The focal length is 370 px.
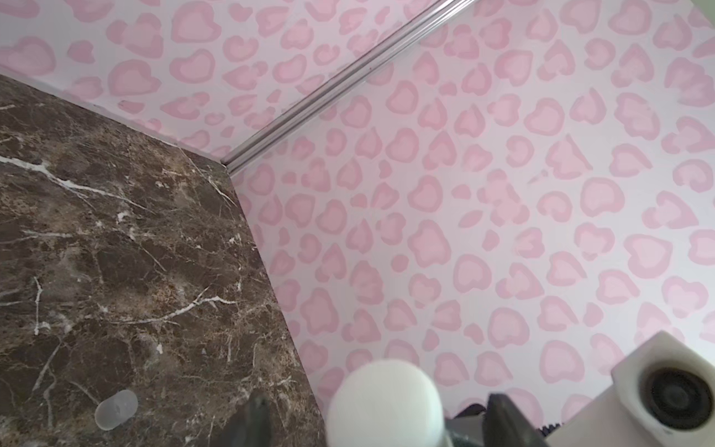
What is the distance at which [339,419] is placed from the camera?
77 millimetres

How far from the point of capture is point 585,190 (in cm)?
65.4

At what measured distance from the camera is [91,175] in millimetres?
498

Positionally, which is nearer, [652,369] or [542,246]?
[652,369]

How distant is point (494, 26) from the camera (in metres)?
0.731

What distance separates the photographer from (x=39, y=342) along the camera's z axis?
1.174 feet

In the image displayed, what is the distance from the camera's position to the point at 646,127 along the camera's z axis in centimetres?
63.3

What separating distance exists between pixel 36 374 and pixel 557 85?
0.834m

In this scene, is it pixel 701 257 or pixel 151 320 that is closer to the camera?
pixel 151 320

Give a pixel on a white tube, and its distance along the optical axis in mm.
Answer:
[384,417], 75 mm

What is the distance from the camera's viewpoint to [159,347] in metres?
0.464

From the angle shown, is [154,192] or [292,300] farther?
[292,300]

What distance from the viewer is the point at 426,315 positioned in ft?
2.364

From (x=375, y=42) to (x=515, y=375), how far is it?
664 mm

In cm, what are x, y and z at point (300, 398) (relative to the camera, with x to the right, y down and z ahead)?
(-9.6, 27.8, 66.0)

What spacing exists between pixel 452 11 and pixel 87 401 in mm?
822

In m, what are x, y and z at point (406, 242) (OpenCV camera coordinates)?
(0.101, 0.034, 0.747)

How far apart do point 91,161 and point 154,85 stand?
17.0 centimetres
